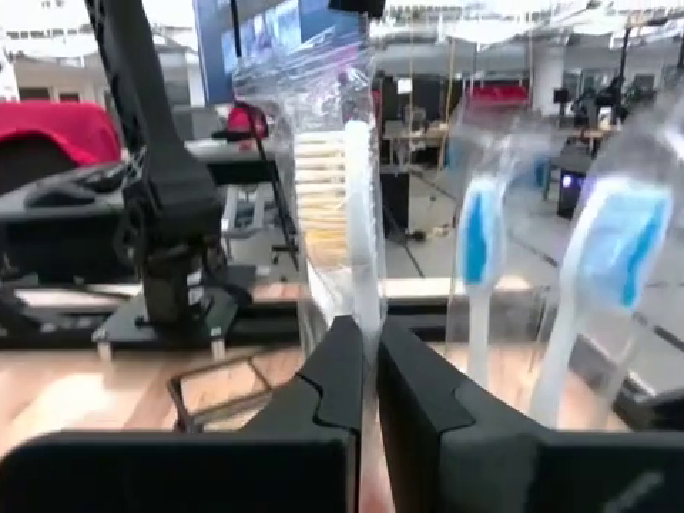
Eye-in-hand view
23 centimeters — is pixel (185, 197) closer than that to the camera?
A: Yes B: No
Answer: B
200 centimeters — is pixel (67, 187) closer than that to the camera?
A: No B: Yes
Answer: B
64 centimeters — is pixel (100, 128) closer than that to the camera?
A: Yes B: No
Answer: B
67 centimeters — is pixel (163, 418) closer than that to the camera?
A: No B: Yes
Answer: B
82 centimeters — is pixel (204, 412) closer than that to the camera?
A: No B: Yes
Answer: B
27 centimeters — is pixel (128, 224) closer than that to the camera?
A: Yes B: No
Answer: B
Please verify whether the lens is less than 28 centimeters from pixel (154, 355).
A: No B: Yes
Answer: A
